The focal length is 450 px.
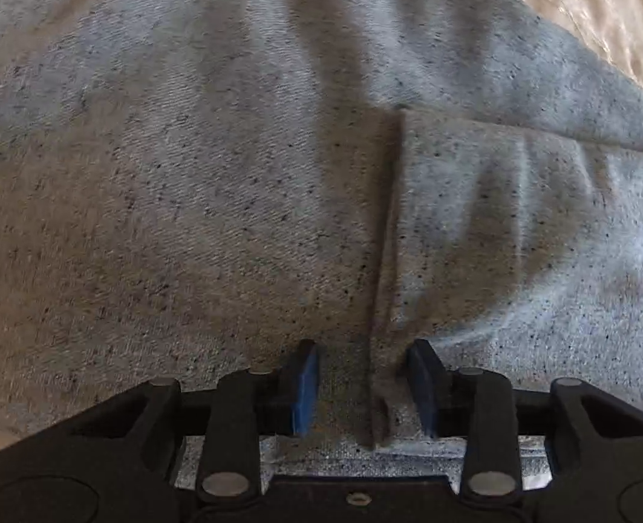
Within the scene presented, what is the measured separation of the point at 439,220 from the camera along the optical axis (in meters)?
0.17

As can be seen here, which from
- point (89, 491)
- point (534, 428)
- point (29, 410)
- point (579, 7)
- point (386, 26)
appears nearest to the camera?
point (89, 491)

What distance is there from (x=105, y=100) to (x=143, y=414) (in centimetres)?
12.0

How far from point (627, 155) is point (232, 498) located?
0.23m

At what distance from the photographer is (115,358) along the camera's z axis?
0.489 ft

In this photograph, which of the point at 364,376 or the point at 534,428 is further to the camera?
the point at 364,376

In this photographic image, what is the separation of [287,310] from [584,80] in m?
0.19

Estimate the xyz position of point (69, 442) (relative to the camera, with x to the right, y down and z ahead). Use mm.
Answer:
(-45, 32, 66)

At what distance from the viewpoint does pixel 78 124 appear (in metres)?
0.15

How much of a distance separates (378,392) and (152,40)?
0.520 ft

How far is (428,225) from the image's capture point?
16.4 cm

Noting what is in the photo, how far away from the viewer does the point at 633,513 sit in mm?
44

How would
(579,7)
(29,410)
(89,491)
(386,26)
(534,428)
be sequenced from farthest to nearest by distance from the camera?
(579,7) > (386,26) > (29,410) > (534,428) > (89,491)

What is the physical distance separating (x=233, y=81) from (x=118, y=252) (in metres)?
0.08

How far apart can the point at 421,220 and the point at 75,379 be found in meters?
0.14

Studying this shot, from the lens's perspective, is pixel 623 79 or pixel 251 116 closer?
pixel 251 116

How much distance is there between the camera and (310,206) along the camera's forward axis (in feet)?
0.53

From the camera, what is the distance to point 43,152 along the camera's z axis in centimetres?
14.4

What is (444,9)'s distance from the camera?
0.17 meters

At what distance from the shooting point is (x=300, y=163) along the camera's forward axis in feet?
0.54

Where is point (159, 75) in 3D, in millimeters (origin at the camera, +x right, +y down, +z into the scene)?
(-63, -70, 154)

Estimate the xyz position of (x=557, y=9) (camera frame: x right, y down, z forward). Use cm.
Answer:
(13.8, -15.1, 21.0)
